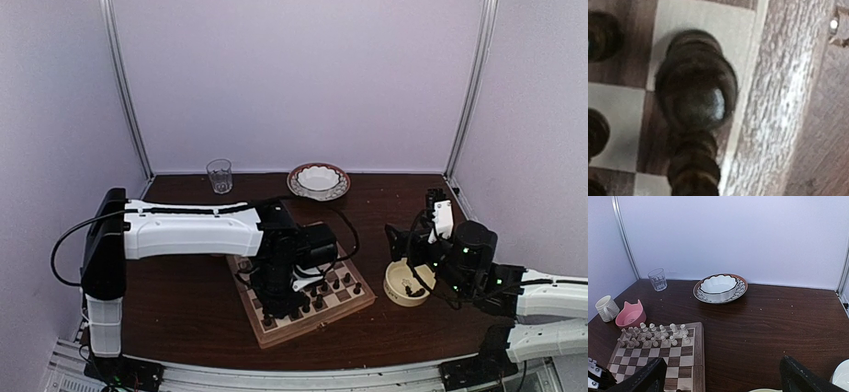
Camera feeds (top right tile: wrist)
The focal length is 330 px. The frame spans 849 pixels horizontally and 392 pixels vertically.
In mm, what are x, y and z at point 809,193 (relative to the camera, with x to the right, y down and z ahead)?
(44, 43, 149)

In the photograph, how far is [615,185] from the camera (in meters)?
0.113

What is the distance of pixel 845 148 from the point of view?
0.144m

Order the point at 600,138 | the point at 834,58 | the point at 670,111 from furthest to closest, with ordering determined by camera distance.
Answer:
the point at 834,58 > the point at 600,138 > the point at 670,111

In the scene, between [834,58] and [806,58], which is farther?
[834,58]

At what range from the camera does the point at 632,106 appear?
0.106 metres

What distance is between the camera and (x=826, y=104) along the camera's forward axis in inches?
5.39

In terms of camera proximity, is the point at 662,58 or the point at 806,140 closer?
the point at 662,58

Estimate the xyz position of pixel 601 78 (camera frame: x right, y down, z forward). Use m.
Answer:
(-0.037, -0.007, 0.102)

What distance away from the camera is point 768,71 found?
0.107 metres

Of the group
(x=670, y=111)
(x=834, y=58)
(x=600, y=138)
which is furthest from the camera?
(x=834, y=58)

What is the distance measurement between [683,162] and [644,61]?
0.036 meters

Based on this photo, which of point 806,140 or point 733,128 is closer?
point 733,128

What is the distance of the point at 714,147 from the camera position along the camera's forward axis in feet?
0.340

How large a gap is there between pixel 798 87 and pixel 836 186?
6.6 cm

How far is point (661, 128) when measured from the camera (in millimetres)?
109

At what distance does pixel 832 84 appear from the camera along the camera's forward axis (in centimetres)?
13.5

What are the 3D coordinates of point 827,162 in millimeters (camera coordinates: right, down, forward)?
(50, 28, 145)

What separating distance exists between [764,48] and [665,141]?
4.4 cm

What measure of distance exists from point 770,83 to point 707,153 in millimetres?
34

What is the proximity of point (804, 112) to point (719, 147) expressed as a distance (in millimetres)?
32

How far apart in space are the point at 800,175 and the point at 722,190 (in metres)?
0.045

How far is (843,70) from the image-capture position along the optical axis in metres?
0.133
